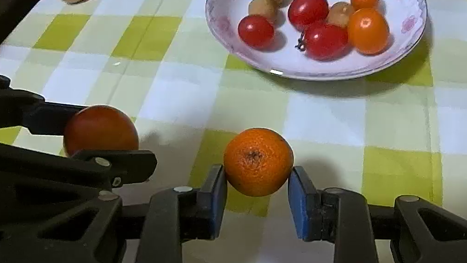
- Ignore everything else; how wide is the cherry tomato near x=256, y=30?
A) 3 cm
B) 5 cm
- A
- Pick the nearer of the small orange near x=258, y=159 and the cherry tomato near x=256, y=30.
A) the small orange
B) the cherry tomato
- A
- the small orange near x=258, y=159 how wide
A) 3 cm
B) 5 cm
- A
